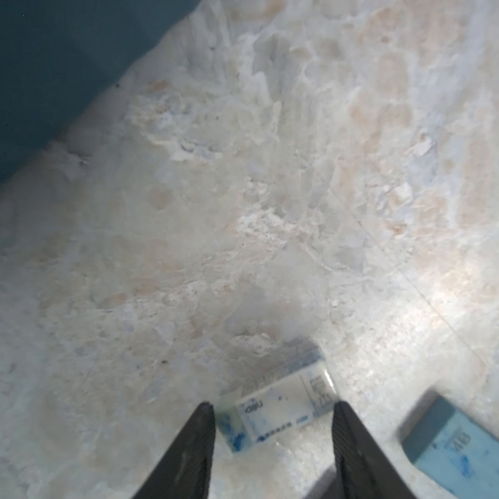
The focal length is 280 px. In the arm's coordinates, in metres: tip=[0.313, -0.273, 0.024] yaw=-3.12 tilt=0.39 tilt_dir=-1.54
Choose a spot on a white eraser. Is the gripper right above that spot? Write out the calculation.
White eraser: pixel (282, 401)
Spot straight below the gripper: (275, 411)
Gap right in the picture: about 0.003 m
Gap up in the picture: about 0.004 m
Picture right, in the arm's axes = (cos(yaw), sin(yaw)) = (cos(-3.12), sin(-3.12)) = (-1.000, -0.022)
Picture up, in the arm's axes = (-sin(yaw), cos(yaw)) = (0.022, -1.000)
Move = gap right * picture right + gap up * picture up = 0.003 * (-1.000, -0.022) + 0.004 * (0.022, -1.000) = (-0.003, -0.004) m
Target = tip + move = (0.313, -0.273) + (-0.003, -0.004) = (0.310, -0.277) m
Length of the move = sqrt((-0.003)^2 + (-0.004)^2) = 0.005 m
Lined up (within 0.02 m)? 0.005 < 0.02, so yes
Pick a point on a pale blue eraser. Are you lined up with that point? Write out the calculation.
Pale blue eraser: pixel (473, 449)
Spot straight below the gripper: (275, 411)
Gap right in the picture: about 0.071 m
Gap up in the picture: about -0.016 m
Picture right, in the arm's axes = (cos(yaw), sin(yaw)) = (cos(-3.12), sin(-3.12)) = (-1.000, -0.022)
Picture up, in the arm's axes = (-sin(yaw), cos(yaw)) = (0.022, -1.000)
Move = gap right * picture right + gap up * picture up = 0.071 * (-1.000, -0.022) + (-0.016) * (0.022, -1.000) = (-0.071, 0.014) m
Target = tip + move = (0.313, -0.273) + (-0.071, 0.014) = (0.242, -0.259) m
Length of the move = sqrt((-0.071)^2 + 0.014^2) = 0.072 m
Lined up (within 0.02 m)? 0.072 >= 0.02, so no
